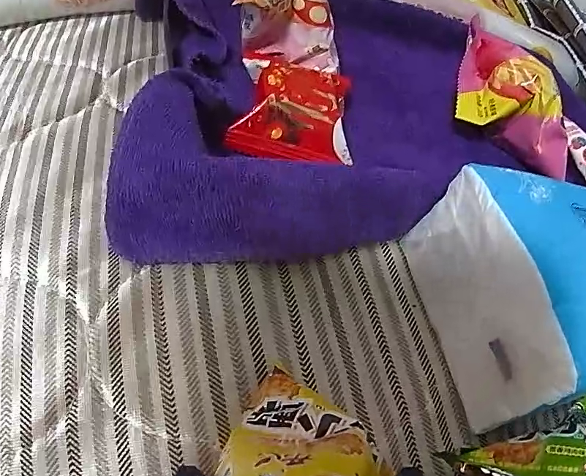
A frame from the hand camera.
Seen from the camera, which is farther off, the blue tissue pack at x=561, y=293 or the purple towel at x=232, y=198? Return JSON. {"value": "purple towel"}
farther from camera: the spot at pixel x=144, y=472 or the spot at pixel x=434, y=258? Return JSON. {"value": "spot at pixel x=434, y=258"}
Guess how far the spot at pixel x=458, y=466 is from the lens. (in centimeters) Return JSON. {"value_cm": 12.2}
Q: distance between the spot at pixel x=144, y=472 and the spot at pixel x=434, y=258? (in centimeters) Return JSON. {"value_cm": 13.0}
